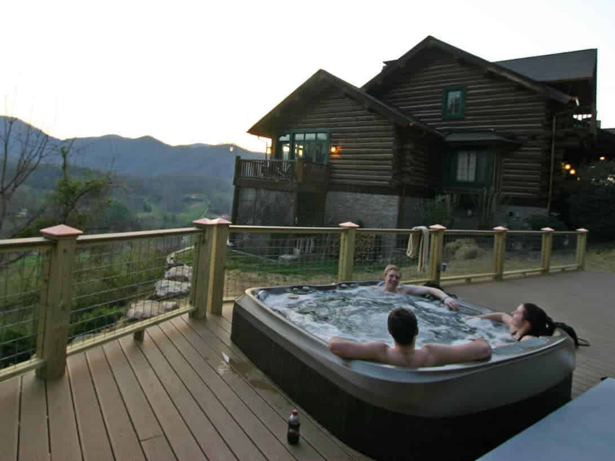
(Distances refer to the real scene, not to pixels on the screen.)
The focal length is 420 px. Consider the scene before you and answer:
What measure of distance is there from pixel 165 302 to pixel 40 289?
342cm

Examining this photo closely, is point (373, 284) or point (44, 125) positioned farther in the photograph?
point (44, 125)

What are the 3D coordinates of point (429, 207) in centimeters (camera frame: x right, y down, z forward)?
(409, -79, 1464)

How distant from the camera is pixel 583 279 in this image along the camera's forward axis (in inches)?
362

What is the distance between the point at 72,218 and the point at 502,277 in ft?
32.8

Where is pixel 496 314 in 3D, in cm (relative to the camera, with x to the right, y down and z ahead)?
(184, 83, 429)

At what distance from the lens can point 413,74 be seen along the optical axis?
665 inches

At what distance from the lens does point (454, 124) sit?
15.9 metres

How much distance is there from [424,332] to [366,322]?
0.55 metres

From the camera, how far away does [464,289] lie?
22.6 feet

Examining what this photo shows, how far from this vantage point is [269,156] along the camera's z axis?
60.6 ft

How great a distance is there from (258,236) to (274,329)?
1194 centimetres

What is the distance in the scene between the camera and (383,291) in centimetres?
500

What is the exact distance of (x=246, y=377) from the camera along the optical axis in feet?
9.88

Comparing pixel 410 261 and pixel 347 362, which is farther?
pixel 410 261

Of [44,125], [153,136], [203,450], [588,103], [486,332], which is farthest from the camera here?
[153,136]

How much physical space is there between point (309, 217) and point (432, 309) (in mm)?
11353

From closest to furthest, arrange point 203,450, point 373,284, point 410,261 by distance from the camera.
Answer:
point 203,450 → point 373,284 → point 410,261

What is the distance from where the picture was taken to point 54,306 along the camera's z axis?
8.35ft

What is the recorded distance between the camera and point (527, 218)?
45.7 ft

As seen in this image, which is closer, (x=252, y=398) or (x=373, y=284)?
(x=252, y=398)

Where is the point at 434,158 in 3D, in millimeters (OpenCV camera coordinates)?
(4692, -2688, 16192)

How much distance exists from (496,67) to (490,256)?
911 centimetres
